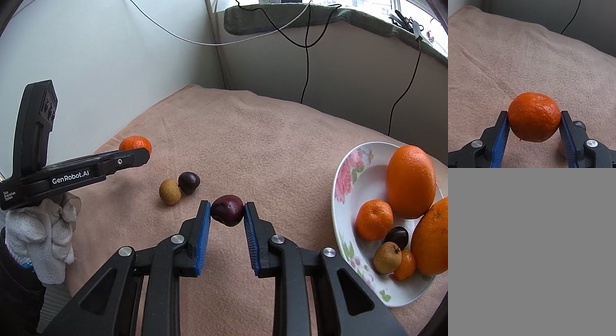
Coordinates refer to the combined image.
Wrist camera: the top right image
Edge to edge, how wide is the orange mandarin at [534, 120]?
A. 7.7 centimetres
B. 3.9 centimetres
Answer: B. 3.9 centimetres
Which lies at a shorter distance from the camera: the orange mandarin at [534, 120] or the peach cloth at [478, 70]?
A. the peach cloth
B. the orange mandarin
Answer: B. the orange mandarin
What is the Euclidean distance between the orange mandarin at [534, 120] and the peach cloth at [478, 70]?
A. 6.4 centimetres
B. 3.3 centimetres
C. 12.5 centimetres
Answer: C. 12.5 centimetres
